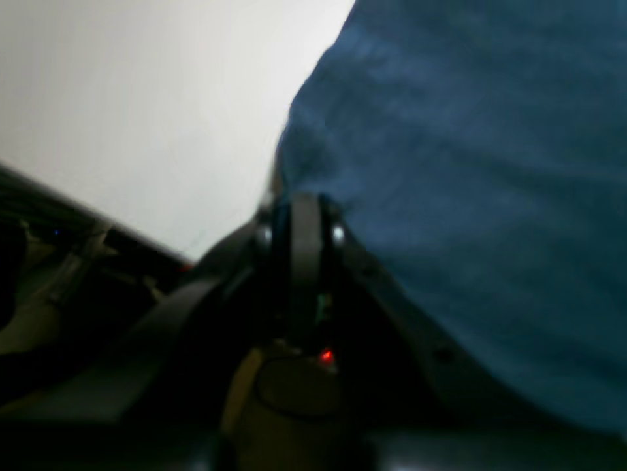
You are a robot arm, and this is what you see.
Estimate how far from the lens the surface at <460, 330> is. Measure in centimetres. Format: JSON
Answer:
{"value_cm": 14.6}
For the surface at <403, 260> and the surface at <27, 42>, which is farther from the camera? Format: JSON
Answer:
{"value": "surface at <27, 42>"}
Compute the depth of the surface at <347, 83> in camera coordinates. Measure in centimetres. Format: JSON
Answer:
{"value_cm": 15.8}
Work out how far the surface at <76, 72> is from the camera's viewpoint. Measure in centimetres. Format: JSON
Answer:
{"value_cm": 16.3}
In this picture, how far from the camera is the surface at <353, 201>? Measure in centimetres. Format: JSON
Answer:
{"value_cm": 15.1}
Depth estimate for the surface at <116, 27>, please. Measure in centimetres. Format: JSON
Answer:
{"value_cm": 16.6}
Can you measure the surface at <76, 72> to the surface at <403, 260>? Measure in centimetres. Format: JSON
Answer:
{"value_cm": 17.5}
